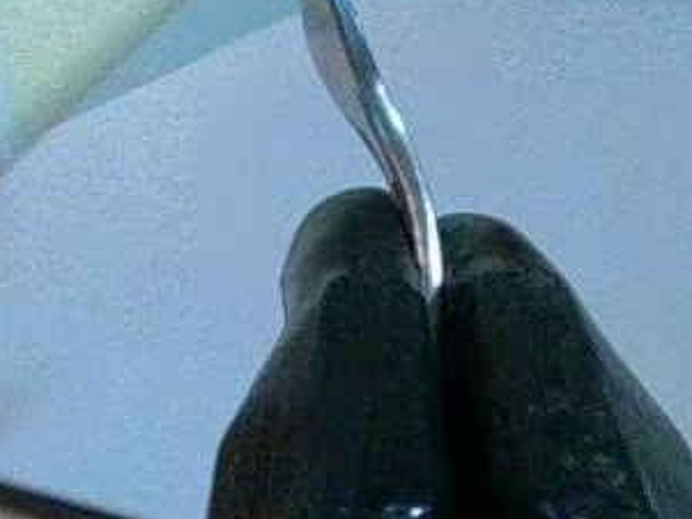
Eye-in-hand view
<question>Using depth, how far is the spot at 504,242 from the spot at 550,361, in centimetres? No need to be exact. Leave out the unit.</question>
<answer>2</answer>
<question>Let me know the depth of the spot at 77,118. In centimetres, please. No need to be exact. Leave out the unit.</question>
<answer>36</answer>
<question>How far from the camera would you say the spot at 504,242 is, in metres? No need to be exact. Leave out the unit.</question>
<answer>0.08</answer>
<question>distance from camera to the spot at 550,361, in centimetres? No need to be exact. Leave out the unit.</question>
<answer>7</answer>
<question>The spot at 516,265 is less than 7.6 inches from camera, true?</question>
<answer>Yes</answer>
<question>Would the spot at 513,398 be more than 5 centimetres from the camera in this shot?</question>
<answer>Yes</answer>
